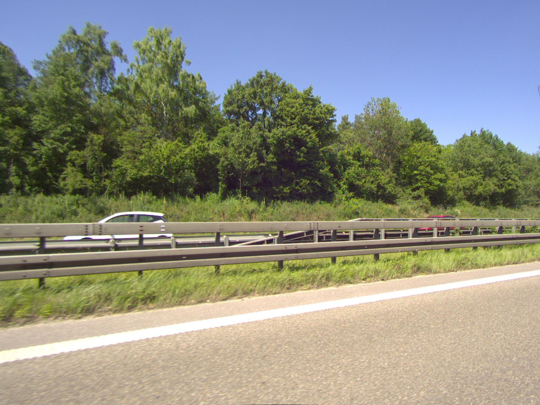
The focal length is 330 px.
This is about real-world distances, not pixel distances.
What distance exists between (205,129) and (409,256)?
32326mm

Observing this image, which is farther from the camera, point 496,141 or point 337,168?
point 496,141

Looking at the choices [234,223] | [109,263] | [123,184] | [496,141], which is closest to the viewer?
[109,263]

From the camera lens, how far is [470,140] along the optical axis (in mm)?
54054

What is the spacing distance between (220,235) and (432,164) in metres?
46.3

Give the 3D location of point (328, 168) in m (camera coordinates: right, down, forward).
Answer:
(7.33, -4.06, 41.18)

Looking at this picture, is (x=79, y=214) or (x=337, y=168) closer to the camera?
(x=79, y=214)

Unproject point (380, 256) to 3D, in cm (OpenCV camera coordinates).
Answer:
(275, 130, 818)

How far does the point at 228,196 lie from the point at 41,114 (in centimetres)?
1662

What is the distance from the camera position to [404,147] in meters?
46.5

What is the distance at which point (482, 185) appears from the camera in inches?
2024

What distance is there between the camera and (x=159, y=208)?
93.2 ft

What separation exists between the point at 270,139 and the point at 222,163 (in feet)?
17.6

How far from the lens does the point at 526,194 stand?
5971 centimetres

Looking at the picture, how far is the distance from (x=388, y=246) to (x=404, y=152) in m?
44.3

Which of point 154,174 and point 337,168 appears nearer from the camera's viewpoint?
point 154,174

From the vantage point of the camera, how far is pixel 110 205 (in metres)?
26.8

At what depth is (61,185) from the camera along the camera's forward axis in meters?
28.5

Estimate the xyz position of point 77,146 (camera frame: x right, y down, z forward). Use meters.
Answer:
(-16.51, -4.63, 29.27)

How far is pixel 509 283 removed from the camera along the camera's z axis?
638 centimetres

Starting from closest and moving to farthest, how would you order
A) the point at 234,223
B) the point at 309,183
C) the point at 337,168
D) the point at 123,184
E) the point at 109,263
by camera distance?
the point at 109,263, the point at 234,223, the point at 123,184, the point at 309,183, the point at 337,168

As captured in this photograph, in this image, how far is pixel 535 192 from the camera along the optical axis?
67597 millimetres

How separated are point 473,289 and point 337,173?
36247 millimetres
